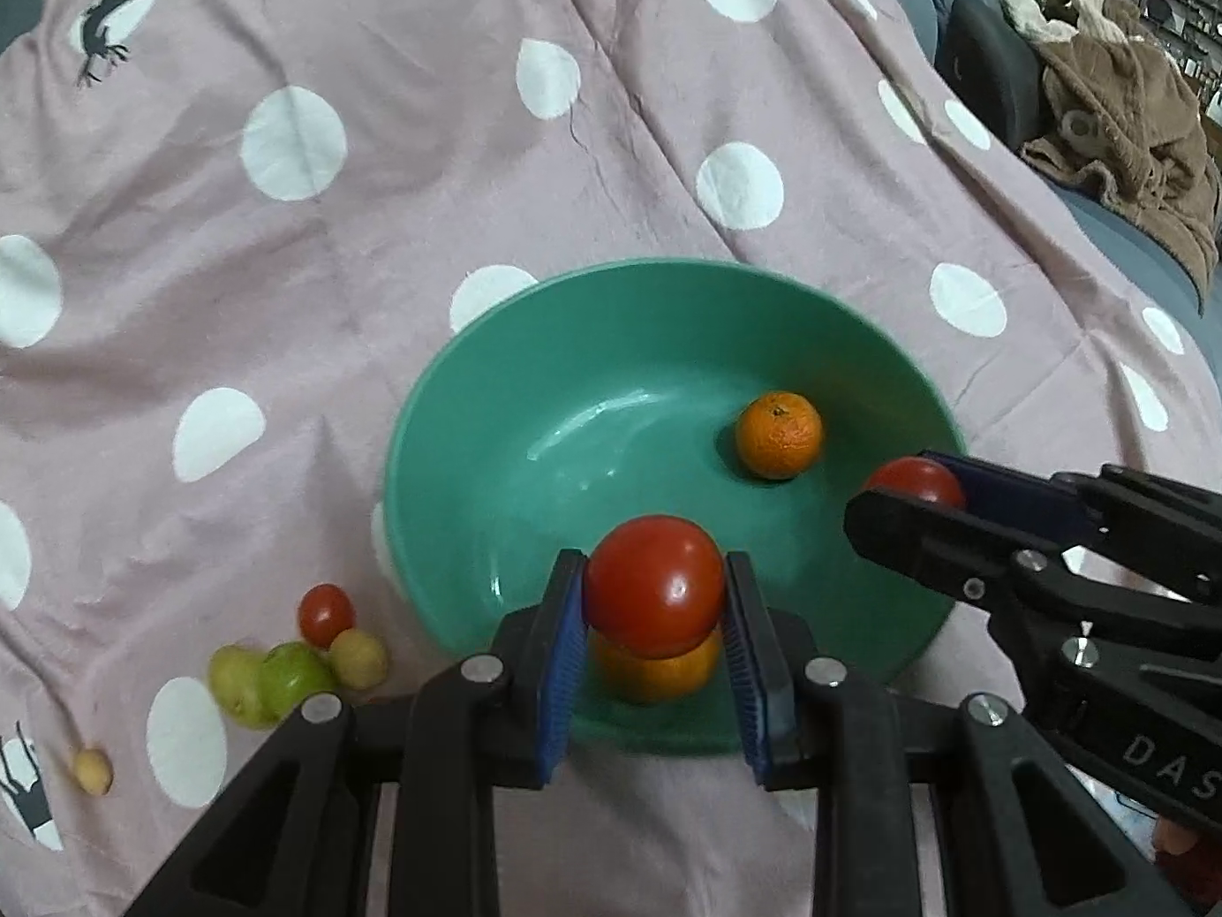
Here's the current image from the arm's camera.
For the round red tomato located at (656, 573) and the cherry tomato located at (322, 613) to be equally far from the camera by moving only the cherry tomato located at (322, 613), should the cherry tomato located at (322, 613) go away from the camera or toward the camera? toward the camera
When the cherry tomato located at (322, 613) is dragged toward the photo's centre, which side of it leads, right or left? right
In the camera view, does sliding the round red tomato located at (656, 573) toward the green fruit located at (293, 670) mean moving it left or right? left
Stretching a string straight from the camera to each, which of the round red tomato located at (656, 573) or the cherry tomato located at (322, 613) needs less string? the round red tomato
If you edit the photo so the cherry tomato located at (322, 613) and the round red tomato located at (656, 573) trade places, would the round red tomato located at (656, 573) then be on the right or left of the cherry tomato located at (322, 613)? left
